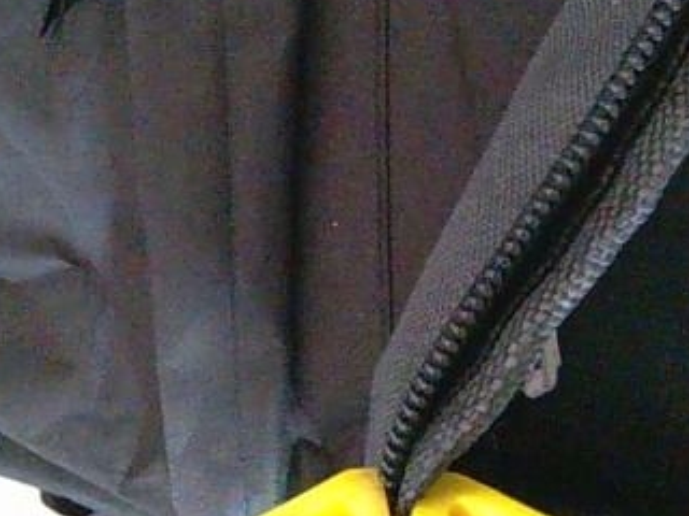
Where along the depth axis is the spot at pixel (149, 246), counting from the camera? Roughly 0.236m.
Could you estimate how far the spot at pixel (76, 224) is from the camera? Roughly 0.265m.
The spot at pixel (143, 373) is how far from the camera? Roughly 0.264m.
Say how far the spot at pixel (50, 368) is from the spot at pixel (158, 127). Roughly 0.100m.
